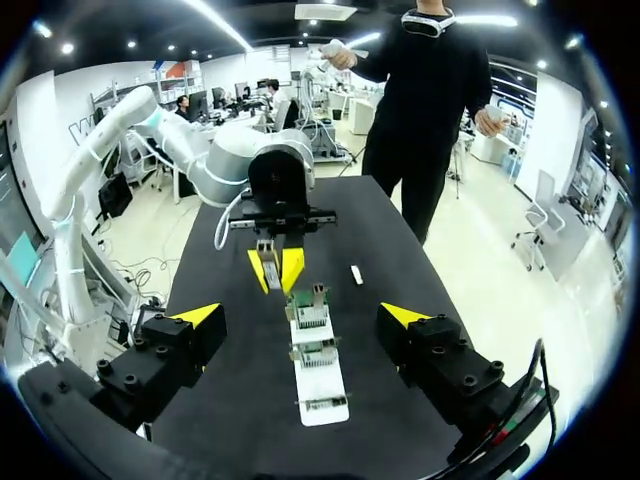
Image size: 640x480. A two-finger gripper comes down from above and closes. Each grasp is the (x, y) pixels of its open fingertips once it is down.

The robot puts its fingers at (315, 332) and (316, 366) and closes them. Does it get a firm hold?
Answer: Yes

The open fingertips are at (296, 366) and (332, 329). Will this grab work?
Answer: Yes

